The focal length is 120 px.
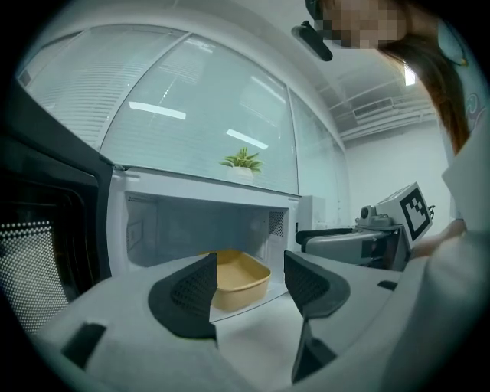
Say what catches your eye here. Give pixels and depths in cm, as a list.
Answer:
- small plant [241, 162]: 23.3 cm
- container [239, 276]: 23.2 cm

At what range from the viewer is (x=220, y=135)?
0.501m

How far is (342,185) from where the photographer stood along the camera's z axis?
1628 mm

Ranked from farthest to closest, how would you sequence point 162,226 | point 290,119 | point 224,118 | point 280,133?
point 290,119 → point 280,133 → point 224,118 → point 162,226

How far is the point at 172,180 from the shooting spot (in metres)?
0.129

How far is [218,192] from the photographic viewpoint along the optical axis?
0.528 feet

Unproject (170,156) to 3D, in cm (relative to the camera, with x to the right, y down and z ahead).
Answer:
(-29.5, -15.5, 37.9)

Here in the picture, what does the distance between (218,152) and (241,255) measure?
425mm

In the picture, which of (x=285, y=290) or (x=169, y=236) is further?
(x=169, y=236)

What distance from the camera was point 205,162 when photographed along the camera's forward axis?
455 millimetres

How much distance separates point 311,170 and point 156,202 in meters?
1.118

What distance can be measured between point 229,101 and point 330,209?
141.3cm

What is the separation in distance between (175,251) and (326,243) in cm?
41.8

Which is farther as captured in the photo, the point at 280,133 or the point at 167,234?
the point at 280,133

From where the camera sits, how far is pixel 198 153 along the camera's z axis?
1.444 feet

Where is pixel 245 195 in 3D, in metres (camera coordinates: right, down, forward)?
(-0.004, -0.001, 0.184)

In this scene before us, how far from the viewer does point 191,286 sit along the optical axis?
0.054m

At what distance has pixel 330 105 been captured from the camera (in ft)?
5.923
